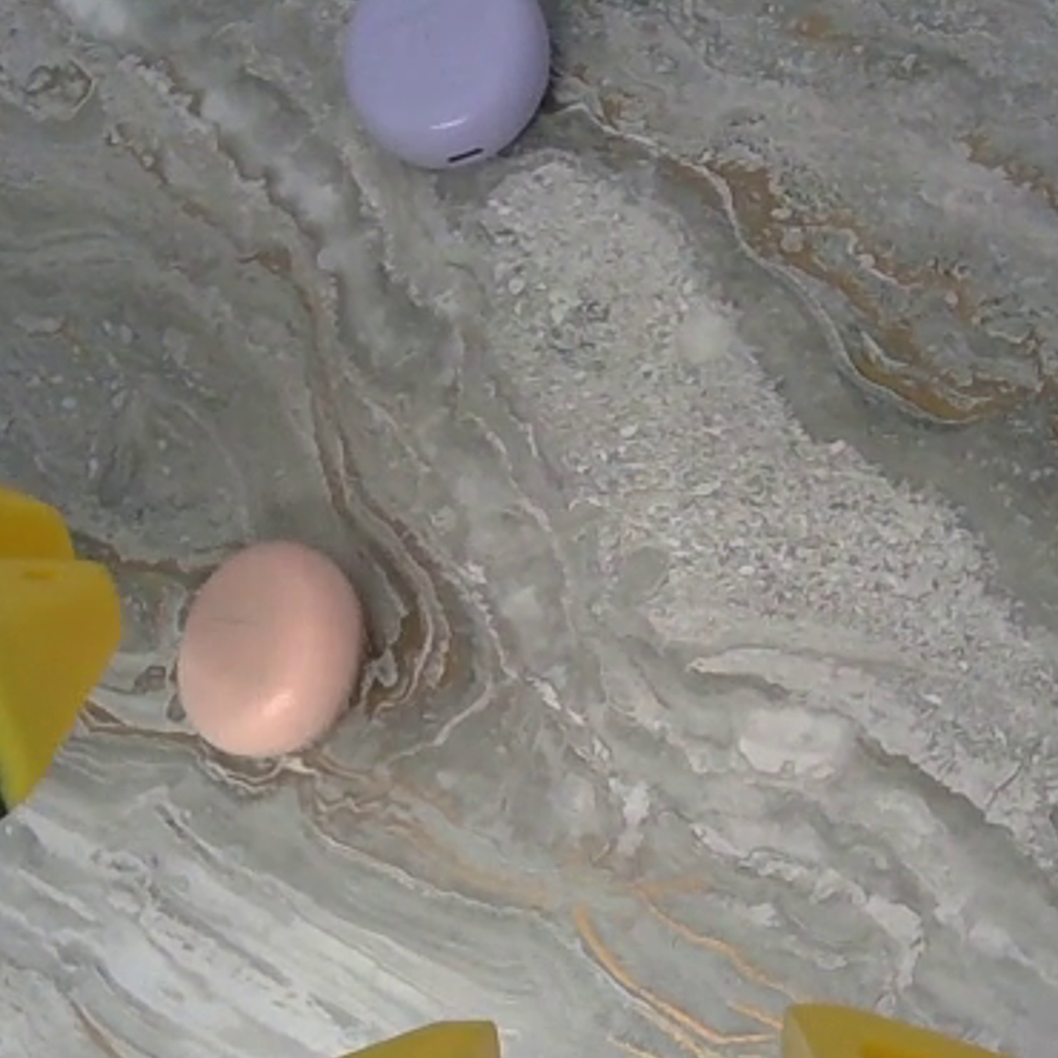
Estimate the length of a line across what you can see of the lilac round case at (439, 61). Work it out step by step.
Physical size ≈ 4.8 cm
Opposite edges: (347, 61), (547, 61)
Size in the image = 547 - 347 = 200 px
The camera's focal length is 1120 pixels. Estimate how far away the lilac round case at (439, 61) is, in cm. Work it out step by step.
Distance from the camera = focal length × physical size / size in the image = 1120 × 4.8 / 200 = 26.9 cm
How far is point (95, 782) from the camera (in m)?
0.283
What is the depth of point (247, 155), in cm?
28.5
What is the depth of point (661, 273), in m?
0.256
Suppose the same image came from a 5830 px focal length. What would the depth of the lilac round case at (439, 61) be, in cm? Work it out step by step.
Distance from the camera = focal length × physical size / size in the image = 5830 × 4.8 / 200 = 139.9 cm
